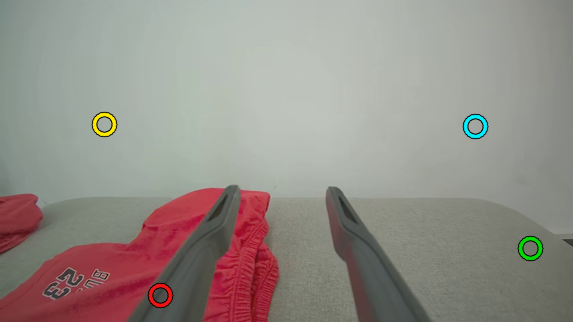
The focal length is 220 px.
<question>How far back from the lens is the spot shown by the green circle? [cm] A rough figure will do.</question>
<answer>Somewhere near 29 cm.</answer>
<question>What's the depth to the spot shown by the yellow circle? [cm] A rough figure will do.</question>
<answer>The spot shown by the yellow circle sits about 73 cm away.</answer>
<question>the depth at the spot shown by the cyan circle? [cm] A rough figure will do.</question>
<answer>Its depth is about 60 cm.</answer>
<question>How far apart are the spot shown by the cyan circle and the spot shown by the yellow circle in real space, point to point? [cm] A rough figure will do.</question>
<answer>The distance is about 116 cm.</answer>
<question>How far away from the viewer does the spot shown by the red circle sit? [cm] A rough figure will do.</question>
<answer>I'd say 6 cm.</answer>
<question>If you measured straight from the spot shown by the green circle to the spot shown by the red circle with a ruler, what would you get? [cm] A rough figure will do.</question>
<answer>They're about 44 cm apart.</answer>
